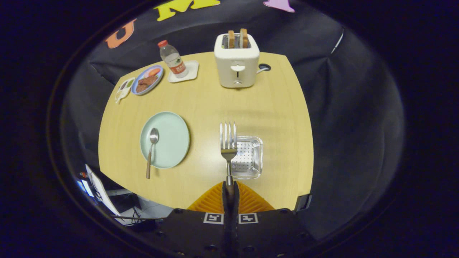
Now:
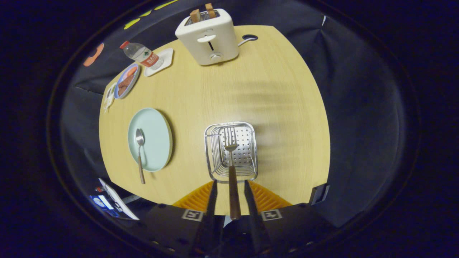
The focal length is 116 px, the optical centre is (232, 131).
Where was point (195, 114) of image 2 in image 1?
[212, 127]
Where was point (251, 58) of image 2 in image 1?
[263, 88]
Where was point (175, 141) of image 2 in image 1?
[190, 145]
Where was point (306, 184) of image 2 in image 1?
[292, 192]
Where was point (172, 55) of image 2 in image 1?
[197, 69]
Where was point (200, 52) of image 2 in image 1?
[227, 76]
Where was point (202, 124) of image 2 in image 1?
[217, 136]
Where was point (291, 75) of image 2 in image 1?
[291, 106]
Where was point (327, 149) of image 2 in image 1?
[312, 166]
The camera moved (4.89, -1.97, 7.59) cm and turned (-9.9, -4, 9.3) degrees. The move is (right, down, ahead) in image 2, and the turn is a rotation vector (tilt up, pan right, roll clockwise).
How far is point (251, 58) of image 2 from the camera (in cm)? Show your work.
Match in image 1: (263, 88)
Lens distortion: too large to triangulate
Depth by eye ≈ 27.2 cm
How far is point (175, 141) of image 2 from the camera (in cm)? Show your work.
Match in image 1: (190, 145)
Lens distortion: too large to triangulate
Depth by eye ≈ 28.2 cm
